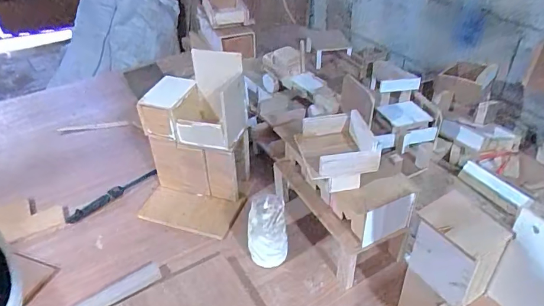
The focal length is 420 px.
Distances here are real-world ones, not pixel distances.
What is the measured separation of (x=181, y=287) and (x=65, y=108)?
2.269ft

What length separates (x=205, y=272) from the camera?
2.219 feet

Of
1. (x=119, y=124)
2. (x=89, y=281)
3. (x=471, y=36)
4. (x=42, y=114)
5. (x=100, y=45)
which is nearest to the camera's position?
(x=89, y=281)

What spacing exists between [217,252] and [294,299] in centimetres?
15.2

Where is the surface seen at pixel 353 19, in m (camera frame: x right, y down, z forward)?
(0.296, -0.482, 1.532)

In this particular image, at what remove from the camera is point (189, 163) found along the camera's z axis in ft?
2.613

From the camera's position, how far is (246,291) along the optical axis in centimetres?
65.2

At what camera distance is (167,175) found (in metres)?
0.829

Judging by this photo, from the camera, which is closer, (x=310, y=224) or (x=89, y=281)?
(x=89, y=281)

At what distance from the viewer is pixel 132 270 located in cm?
70.1

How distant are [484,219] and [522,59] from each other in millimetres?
798

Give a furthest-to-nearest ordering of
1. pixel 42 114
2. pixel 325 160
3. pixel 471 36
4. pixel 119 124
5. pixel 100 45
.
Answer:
pixel 100 45, pixel 471 36, pixel 42 114, pixel 119 124, pixel 325 160

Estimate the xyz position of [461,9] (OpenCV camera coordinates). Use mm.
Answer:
(553, -420, 1237)

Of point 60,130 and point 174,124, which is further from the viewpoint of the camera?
point 60,130

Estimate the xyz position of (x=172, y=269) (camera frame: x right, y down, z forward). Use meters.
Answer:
(-0.166, 0.193, 0.706)

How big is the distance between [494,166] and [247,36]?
64.5cm

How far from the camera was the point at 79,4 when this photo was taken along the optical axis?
2365mm

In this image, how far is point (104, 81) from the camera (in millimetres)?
1223

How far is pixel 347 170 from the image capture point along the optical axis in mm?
583

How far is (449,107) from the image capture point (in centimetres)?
96.0

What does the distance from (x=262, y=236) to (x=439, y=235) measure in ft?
0.926

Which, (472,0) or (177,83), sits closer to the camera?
(177,83)

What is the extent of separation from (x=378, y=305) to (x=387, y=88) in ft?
1.365
